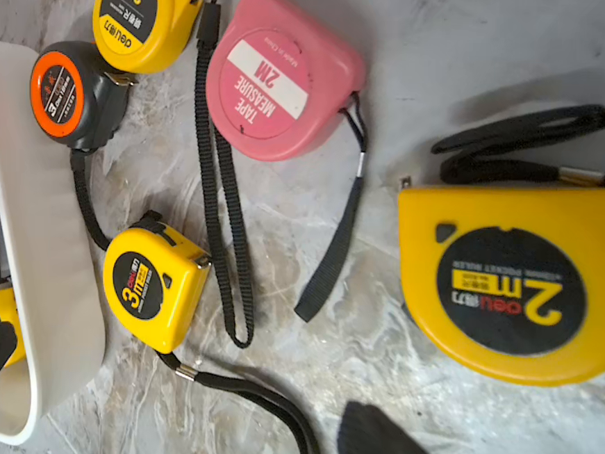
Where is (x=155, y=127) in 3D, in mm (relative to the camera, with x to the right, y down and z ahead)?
(-80, -51, 247)

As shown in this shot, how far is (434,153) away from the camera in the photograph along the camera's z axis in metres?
0.176

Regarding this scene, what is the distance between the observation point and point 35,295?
0.234 metres

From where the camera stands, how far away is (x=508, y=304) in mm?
168

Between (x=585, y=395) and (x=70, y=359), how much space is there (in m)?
0.230

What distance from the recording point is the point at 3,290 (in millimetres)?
318

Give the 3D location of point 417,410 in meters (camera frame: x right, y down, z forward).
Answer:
(0.039, 0.065, 0.216)

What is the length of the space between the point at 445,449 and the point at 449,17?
0.489ft

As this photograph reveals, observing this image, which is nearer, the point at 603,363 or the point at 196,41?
the point at 603,363

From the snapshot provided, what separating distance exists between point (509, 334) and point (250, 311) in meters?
0.104

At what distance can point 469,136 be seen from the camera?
0.177 m

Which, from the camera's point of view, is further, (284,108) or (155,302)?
(155,302)

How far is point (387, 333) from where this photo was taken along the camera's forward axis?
0.214 metres

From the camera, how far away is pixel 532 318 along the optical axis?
6.53 inches

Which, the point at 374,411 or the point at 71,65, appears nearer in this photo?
the point at 374,411

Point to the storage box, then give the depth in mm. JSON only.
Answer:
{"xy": [11, 183], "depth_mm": 225}

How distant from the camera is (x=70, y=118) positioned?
22.7 cm

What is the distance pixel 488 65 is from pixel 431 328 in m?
0.083
